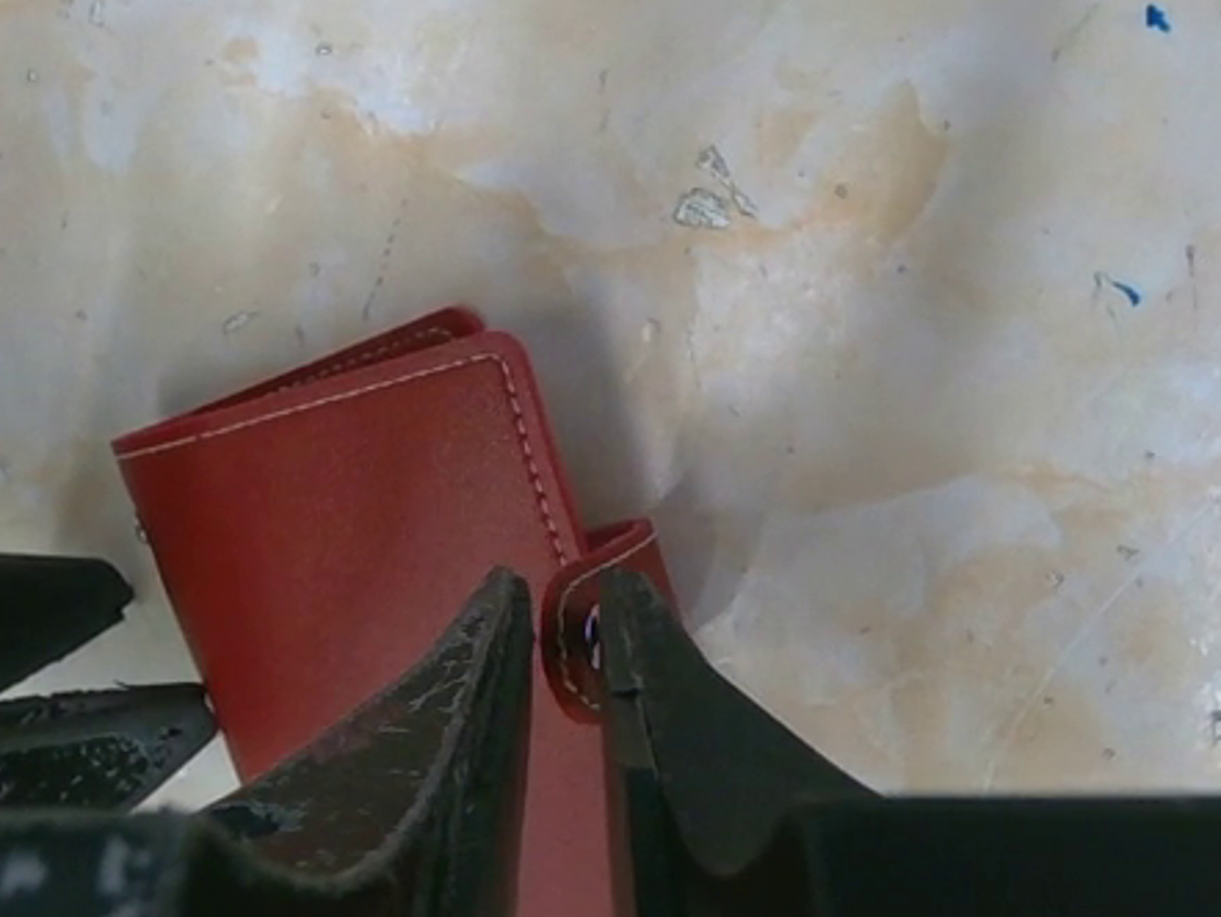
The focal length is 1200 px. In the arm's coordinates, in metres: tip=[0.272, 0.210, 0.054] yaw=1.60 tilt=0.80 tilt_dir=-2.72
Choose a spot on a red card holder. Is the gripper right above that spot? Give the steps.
Red card holder: pixel (335, 493)
Going straight down, the gripper lands at: (668, 521)
Error right in the picture ≈ -0.047 m
Error up in the picture ≈ 0.004 m
Picture right, in the arm's axes = (cos(yaw), sin(yaw)) = (cos(1.60), sin(1.60)) = (-0.029, 1.000)
Picture up, in the arm's axes = (-sin(yaw), cos(yaw)) = (-1.000, -0.029)
Move = error right × picture right + error up × picture up = -0.047 × (-0.029, 1.000) + 0.004 × (-1.000, -0.029) = (-0.003, -0.047) m
Goal = tip + move = (0.272, 0.210) + (-0.003, -0.047) = (0.269, 0.163) m
Length of the move = √((-0.003)² + (-0.047)²) = 0.047 m
Lined up (within 0.02 m)? 0.047 ≥ 0.02, so no
